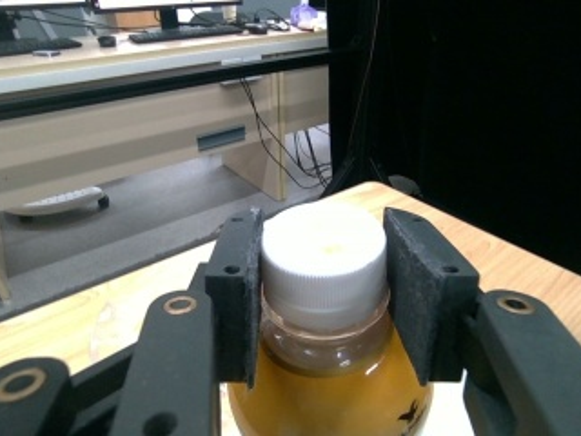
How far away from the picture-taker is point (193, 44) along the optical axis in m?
1.376

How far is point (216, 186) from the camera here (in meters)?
2.060

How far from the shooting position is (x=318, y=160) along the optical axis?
2.064 meters

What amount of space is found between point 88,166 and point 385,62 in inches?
44.63

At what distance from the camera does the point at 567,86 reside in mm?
1147

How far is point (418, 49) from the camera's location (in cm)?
149.0

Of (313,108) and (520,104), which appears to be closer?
(520,104)

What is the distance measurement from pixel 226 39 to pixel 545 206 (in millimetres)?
1266

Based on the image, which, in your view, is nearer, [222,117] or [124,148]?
[124,148]

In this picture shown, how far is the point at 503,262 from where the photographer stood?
20.80 inches

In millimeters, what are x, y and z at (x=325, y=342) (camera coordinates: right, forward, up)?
(7, 81, -26)

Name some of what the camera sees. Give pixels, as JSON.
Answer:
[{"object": "white cap", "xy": [324, 249]}]

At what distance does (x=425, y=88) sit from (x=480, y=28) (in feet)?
0.985

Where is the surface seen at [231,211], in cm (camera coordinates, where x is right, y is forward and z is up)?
(-27.9, 184.7, 3.0)

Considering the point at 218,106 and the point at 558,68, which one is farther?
the point at 218,106

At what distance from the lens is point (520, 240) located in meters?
1.435

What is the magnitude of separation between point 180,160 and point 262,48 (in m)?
0.532

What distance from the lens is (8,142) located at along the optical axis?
1.167m
